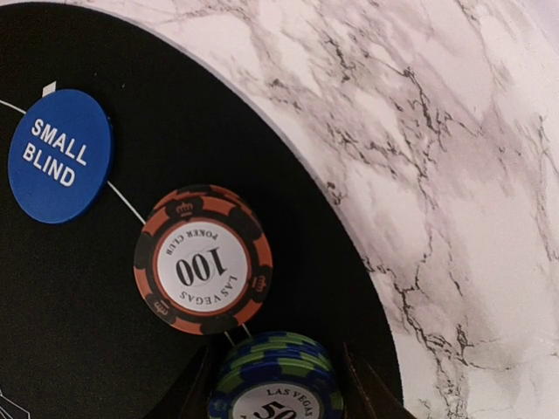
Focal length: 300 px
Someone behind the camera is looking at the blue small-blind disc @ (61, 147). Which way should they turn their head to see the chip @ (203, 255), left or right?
right
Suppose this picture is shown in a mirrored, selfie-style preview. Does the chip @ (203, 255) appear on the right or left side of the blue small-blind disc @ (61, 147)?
left
